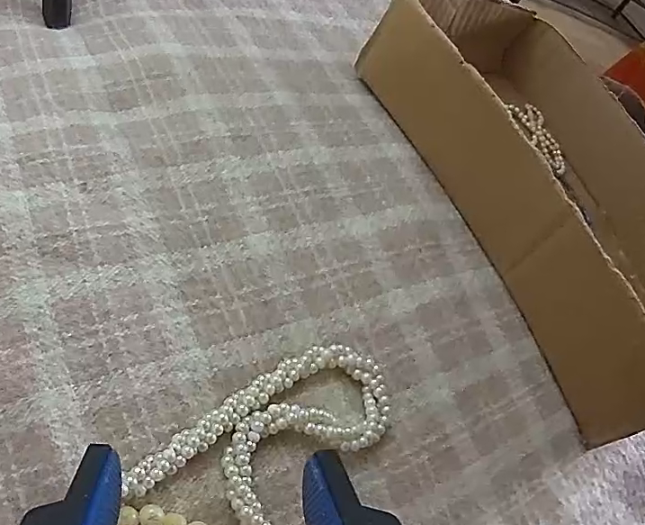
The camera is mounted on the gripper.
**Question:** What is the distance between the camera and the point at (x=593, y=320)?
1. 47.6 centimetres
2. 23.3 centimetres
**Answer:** 2

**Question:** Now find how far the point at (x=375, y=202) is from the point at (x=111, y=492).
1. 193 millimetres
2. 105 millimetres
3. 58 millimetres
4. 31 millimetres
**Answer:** 1

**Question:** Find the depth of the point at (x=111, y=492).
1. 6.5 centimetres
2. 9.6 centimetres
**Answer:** 2

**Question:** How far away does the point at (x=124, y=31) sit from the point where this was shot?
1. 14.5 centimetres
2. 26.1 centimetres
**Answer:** 2

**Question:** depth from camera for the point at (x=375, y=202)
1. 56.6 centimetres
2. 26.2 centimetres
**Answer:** 2

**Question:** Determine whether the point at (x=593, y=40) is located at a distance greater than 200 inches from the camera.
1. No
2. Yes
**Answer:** 1

